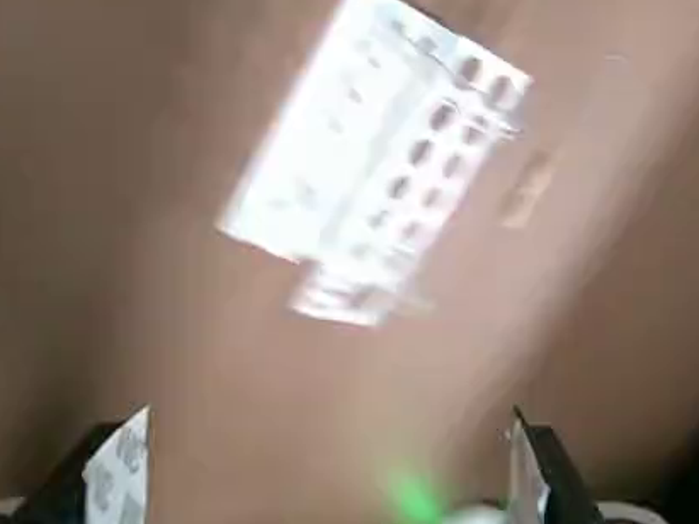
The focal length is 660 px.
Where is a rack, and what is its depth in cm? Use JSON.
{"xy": [369, 167], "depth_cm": 58.1}
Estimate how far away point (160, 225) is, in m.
0.512
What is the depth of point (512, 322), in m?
0.868
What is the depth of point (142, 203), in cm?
49.3
